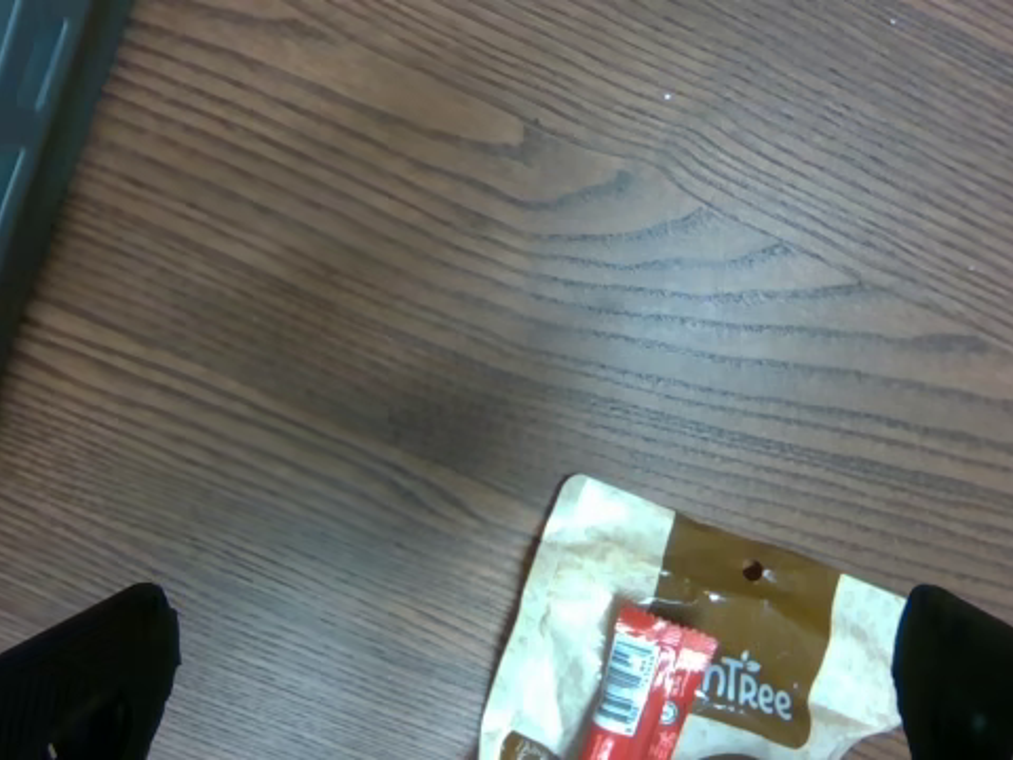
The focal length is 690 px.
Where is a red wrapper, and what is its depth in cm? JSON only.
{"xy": [661, 653], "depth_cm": 23.0}
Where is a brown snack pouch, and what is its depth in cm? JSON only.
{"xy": [803, 623], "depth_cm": 25.6}
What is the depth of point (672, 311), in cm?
24.6
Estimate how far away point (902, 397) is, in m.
0.254
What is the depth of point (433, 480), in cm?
25.2
